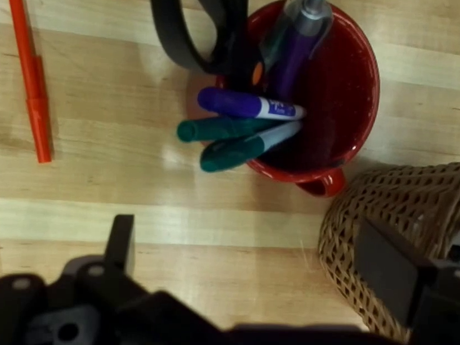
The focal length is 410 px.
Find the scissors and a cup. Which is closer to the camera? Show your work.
Scissors: at (235, 62), depth ≈ 16.5 cm
Cup: at (336, 88), depth ≈ 23.7 cm
Comparison: 16.5 < 23.7
Closer: scissors
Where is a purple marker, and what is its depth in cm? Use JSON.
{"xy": [235, 104], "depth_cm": 17.3}
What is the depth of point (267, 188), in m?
0.29
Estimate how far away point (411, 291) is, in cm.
12.6
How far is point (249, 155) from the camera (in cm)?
17.8
